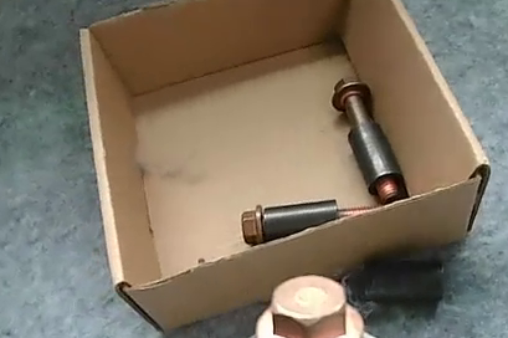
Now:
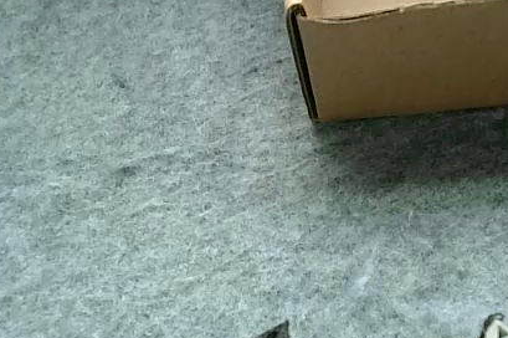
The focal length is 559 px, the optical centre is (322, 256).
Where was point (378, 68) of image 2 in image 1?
[193, 297]
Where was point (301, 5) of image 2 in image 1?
[124, 281]
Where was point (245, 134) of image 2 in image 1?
out of view
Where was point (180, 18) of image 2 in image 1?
[47, 270]
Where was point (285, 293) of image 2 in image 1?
out of view
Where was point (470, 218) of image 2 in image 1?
out of view
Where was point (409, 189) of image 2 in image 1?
out of view
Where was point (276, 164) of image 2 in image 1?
out of view
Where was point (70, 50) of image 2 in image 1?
out of view
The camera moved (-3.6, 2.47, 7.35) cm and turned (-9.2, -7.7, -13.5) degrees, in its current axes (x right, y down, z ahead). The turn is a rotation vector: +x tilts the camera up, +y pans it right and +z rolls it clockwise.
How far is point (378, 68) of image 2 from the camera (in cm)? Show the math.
In image 1: (193, 297)
Lens distortion: small
Corrected for the turn = (193, 297) rotated by (9.2, 7.7, 13.5) degrees = (274, 186)
Shift in y = 186 − 68 = 118 px
Pixels from centre = 186 − 256 = -70 px
Depth = (focal length × move down − pixels from centre × move ahead) ÷ shift = (559 × 2.47 − (-70) × 7.35) ÷ 118 = (1380.73 − (-514.5)) ÷ 118 = 1895.23 ÷ 118 = 16.1 cm
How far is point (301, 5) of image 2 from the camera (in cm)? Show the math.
In image 1: (124, 281)
Lens distortion: small
Corrected for the turn = (124, 281) rotated by (9.2, 7.7, 13.5) degrees = (213, 155)
Shift in y = 155 − 5 = 150 px
Pixels from centre = 155 − 256 = -101 px
Depth = (focal length × move down − pixels from centre × move ahead) ÷ shift = (559 × 2.47 − (-101) × 7.35) ÷ 150 = (1380.73 − (-742.35)) ÷ 150 = 2123.08 ÷ 150 = 14.2 cm
